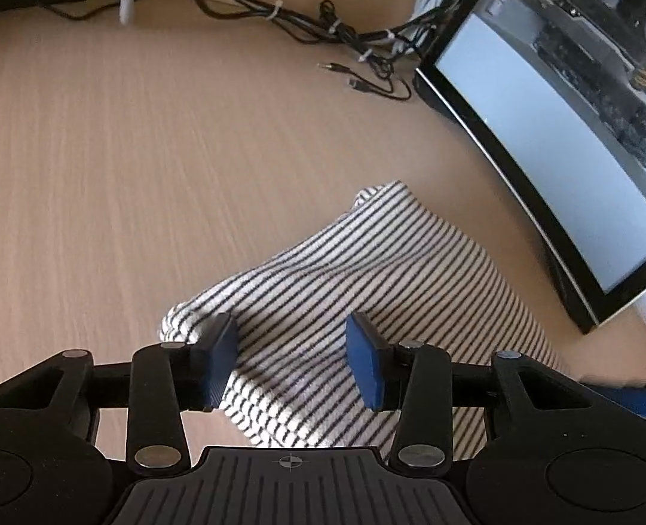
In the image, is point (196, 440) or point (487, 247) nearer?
point (196, 440)

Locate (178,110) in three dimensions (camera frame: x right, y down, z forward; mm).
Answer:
(-96, -100, 277)

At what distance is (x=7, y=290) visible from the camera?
15.8cm

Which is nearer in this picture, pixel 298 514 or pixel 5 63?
pixel 298 514

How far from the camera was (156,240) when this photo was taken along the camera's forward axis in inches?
8.43

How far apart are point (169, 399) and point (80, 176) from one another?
180mm

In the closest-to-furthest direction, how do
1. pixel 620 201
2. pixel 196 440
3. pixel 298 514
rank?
pixel 298 514, pixel 196 440, pixel 620 201

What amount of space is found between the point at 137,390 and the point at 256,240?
0.559 ft

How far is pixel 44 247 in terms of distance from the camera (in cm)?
17.9

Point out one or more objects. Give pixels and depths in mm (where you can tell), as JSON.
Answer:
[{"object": "desk", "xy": [18, 182], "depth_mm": 188}, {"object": "glass-sided computer case", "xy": [615, 75]}, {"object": "black-and-white striped garment", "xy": [364, 295]}]

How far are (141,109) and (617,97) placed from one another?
38.6cm

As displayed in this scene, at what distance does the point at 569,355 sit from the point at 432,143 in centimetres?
24.3

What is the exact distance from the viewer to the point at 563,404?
0.252 ft

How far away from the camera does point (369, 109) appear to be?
411 millimetres

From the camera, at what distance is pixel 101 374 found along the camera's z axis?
88mm

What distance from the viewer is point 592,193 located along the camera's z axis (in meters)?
0.35

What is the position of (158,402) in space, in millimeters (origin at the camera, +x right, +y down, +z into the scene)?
(-30, 27, 77)

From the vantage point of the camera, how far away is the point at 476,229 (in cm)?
37.5
